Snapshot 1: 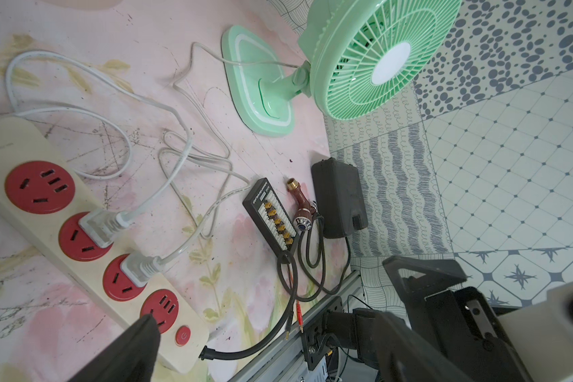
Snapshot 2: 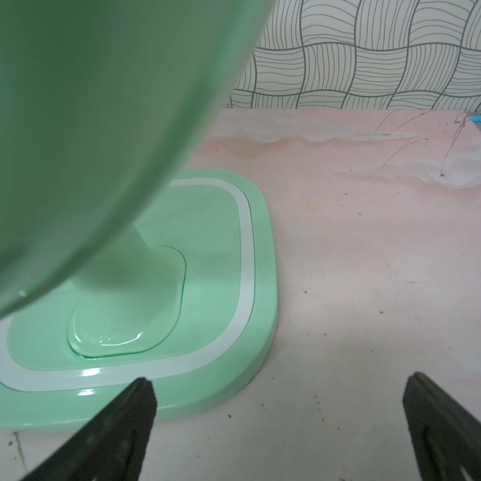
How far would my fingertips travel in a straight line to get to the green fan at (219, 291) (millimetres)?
91mm
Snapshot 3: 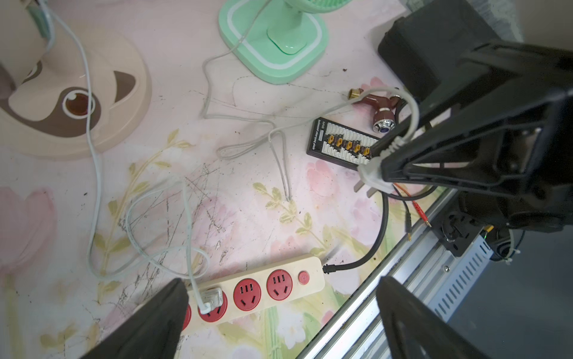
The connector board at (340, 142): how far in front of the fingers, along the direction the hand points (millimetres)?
285mm
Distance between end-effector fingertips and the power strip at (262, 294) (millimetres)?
207mm
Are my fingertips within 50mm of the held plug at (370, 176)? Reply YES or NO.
NO
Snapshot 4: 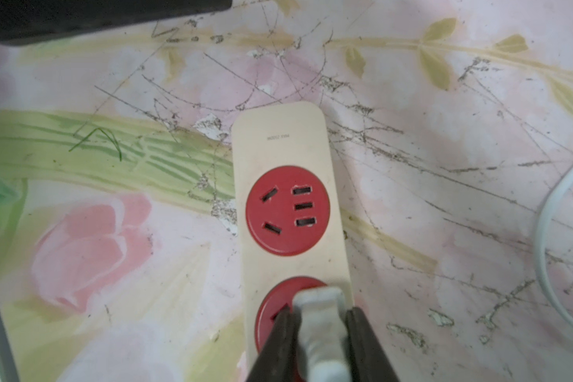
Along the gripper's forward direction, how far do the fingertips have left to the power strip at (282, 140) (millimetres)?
54mm
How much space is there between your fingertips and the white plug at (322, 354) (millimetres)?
26mm
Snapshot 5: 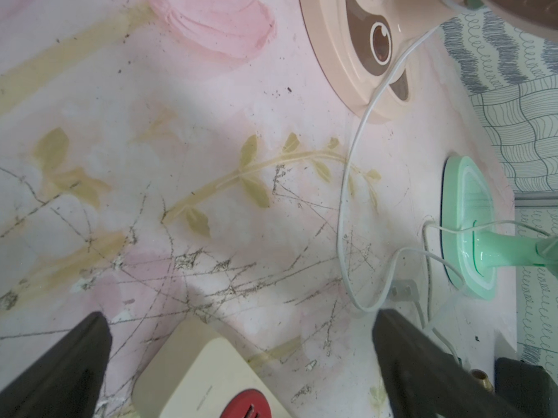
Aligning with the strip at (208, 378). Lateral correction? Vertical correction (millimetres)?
16mm left and 52mm down
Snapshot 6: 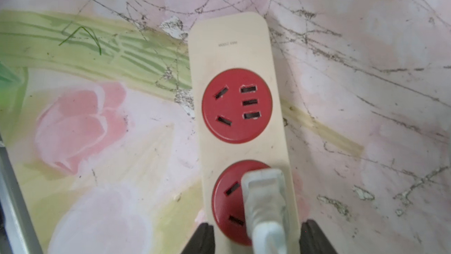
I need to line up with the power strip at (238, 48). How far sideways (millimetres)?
10mm left
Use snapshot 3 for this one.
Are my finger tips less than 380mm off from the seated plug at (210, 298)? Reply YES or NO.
YES
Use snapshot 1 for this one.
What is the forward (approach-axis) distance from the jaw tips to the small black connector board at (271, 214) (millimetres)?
283mm
